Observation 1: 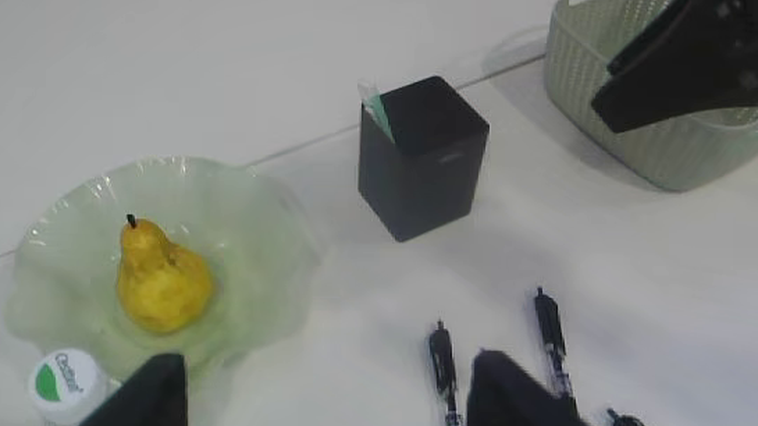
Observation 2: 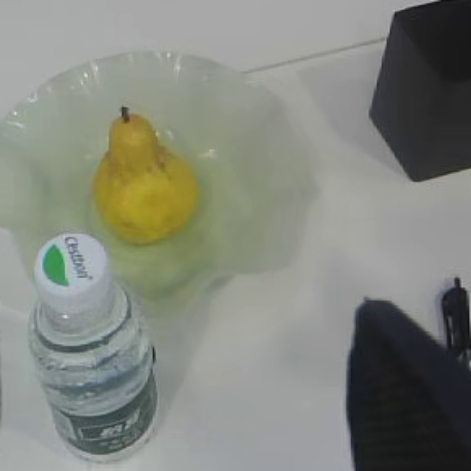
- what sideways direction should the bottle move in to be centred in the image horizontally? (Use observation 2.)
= right
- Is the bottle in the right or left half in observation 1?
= left
